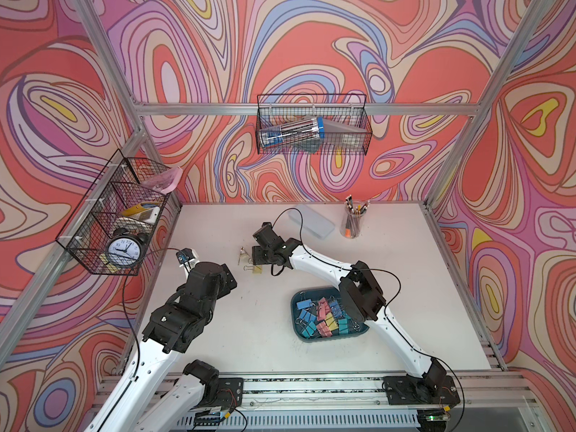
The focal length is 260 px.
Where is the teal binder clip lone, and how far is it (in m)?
(309, 330), 0.841 m
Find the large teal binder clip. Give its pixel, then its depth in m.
(342, 324), 0.857 m
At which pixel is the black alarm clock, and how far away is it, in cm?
(124, 249), 68.7 cm
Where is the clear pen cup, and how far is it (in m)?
(352, 217), 1.015 m
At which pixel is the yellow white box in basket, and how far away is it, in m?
(148, 211), 0.759 m
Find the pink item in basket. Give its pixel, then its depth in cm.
(165, 181), 78.9 cm
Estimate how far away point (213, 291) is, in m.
0.536
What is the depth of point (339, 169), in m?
1.140
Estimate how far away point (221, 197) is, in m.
1.242
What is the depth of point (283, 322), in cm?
87.9
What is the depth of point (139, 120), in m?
0.914
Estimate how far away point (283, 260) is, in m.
0.756
